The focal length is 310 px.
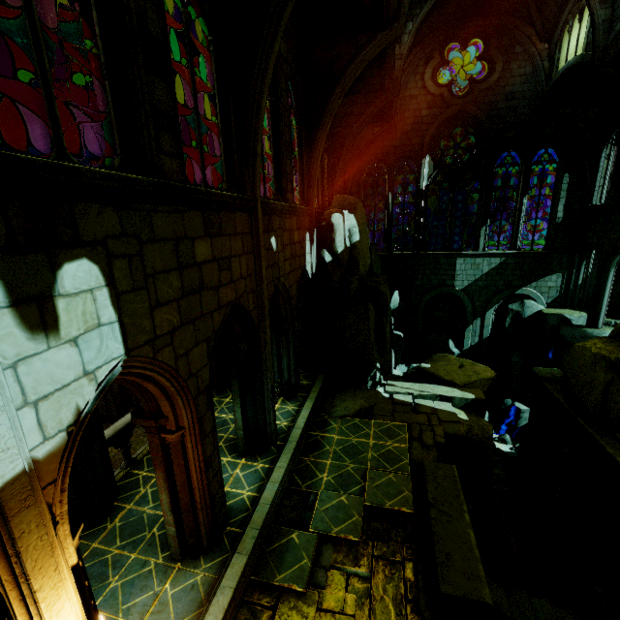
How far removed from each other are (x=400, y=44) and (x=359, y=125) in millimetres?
3973

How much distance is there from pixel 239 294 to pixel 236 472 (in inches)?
194

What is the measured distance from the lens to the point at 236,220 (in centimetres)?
686

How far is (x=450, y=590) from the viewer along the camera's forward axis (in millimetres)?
5574

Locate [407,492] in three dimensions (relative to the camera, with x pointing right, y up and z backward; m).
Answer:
(2.45, -4.59, -7.79)

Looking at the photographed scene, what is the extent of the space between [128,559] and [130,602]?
878 mm

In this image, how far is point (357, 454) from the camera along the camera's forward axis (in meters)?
9.29

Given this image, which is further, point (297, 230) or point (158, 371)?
point (297, 230)

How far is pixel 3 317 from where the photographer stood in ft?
8.99

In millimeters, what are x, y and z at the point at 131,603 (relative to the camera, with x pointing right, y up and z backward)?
(-3178, -5210, -5512)

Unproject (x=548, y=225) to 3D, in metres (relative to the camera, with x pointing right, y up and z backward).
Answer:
(16.37, 5.81, -21.25)

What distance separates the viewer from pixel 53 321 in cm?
316

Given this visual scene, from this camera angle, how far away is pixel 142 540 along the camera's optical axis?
6.64 m

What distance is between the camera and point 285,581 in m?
5.93

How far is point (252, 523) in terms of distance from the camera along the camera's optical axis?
6.76 m

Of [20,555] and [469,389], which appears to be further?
[469,389]

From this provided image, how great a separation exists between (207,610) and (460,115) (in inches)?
1052

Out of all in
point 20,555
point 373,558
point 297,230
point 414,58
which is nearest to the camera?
point 20,555

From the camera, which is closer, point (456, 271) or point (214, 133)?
point (214, 133)

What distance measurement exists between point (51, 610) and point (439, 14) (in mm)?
28416

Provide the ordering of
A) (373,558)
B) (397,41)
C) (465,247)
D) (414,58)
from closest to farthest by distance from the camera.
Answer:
(373,558), (397,41), (414,58), (465,247)

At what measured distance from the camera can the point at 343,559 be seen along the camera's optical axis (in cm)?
648

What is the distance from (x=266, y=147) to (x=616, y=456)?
49.1ft
